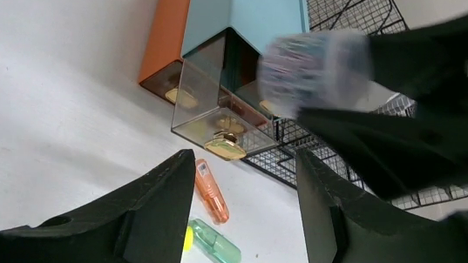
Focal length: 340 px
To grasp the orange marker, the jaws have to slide left.
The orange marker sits 41.2 cm from the camera.
